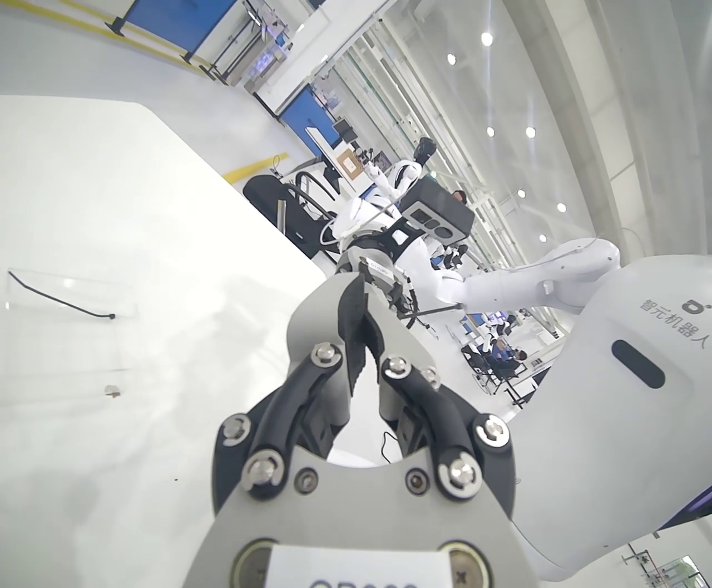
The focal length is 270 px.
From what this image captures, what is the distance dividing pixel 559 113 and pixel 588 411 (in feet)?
19.20

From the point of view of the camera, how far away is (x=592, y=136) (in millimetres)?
3936

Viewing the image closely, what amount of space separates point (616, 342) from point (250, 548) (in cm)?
42.4

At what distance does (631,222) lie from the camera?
4.54m

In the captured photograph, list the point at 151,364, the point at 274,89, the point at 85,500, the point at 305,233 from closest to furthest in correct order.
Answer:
1. the point at 85,500
2. the point at 151,364
3. the point at 305,233
4. the point at 274,89

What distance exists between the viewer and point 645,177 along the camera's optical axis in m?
3.98

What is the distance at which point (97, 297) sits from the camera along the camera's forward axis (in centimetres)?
26.1

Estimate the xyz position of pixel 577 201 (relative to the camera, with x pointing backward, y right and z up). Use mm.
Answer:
(-5029, 4219, 1812)

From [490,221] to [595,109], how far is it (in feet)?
8.39

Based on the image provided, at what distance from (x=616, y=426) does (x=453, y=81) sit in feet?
19.56

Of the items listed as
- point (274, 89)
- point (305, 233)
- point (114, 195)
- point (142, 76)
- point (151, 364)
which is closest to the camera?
point (151, 364)

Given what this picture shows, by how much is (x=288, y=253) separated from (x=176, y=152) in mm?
323

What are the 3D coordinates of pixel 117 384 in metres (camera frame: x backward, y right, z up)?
(-0.231, -0.224, -0.083)

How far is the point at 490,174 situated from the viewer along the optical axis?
5.34 meters

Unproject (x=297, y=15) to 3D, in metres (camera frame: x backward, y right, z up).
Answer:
(-3.896, -1.026, 4.376)

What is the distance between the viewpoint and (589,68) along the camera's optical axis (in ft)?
11.16

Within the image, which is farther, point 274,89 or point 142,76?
point 274,89

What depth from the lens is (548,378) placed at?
15.93 inches

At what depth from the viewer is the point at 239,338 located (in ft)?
1.26

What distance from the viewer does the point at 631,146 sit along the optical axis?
3900mm

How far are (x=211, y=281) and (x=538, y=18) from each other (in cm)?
545.0

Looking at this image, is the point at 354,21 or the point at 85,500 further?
the point at 354,21
